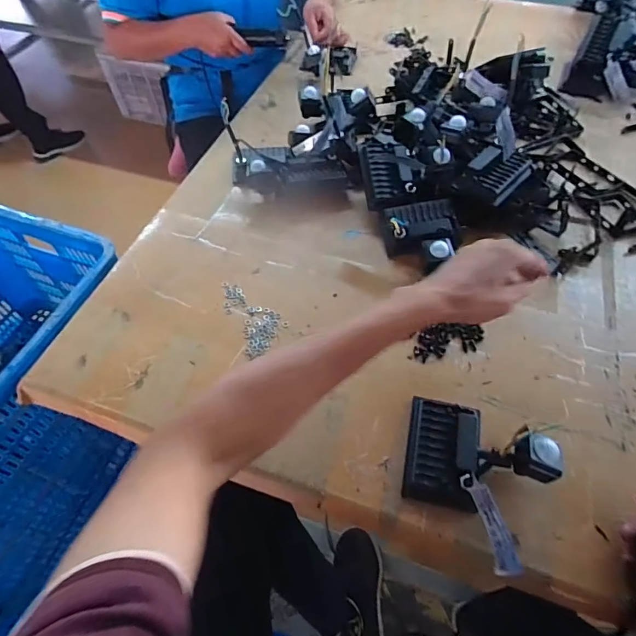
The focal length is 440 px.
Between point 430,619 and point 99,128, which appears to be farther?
point 99,128

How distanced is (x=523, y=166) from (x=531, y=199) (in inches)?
1.91

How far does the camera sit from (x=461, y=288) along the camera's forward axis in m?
0.386

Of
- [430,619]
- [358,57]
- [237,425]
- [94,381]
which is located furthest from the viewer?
[430,619]

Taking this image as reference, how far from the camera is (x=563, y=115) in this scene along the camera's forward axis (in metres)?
0.783

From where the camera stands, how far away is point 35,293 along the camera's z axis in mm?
1058

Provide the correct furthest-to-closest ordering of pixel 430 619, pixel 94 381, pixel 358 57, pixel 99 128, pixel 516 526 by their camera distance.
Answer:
pixel 99 128
pixel 430 619
pixel 358 57
pixel 94 381
pixel 516 526

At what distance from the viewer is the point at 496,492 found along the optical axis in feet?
1.455

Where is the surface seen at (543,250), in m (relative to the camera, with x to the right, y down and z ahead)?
(0.329, -0.099, 0.638)

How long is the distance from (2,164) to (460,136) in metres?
2.433

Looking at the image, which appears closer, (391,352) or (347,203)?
(391,352)

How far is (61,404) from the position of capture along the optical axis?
0.500 metres

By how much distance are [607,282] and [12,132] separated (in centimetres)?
249.9

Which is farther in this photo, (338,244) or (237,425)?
(338,244)

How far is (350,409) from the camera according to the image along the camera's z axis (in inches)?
19.51

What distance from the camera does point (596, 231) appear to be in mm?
641

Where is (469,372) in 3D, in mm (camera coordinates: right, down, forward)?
(180, 65, 520)

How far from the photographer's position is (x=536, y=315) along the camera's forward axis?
1.858 ft

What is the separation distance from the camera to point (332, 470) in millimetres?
459

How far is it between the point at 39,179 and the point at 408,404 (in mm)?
2455

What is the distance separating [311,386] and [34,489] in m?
0.637

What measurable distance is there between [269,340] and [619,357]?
43.0 cm

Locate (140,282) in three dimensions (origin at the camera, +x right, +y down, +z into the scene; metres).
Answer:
(-0.242, -0.048, 0.595)
